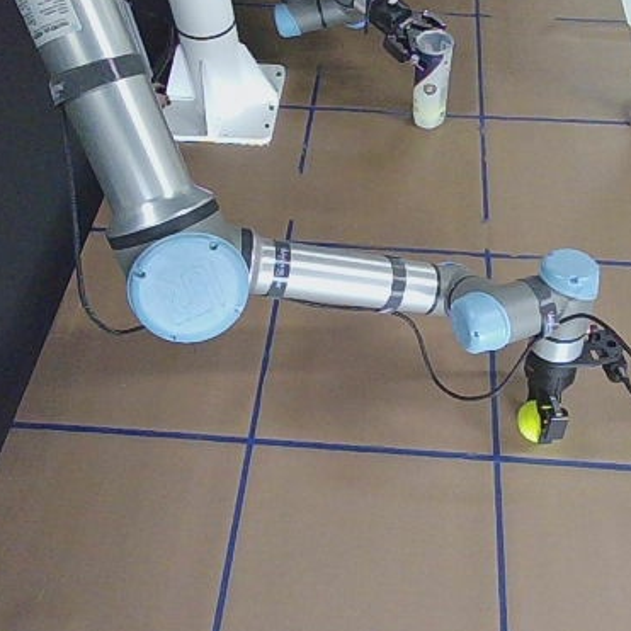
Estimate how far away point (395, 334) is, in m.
1.134
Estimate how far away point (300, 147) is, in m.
1.402
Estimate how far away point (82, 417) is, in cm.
104.6
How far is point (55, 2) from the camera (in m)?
0.553
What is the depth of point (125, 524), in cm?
95.2
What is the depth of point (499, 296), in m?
0.789
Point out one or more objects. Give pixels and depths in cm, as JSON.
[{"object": "clear tennis ball can", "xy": [434, 53], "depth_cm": 128.3}]
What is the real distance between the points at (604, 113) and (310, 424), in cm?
99.4
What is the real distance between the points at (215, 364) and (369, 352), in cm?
27.2
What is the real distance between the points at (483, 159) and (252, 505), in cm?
85.7
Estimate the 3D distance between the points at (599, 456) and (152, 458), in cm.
71.8
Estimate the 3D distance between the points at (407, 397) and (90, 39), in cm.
72.8
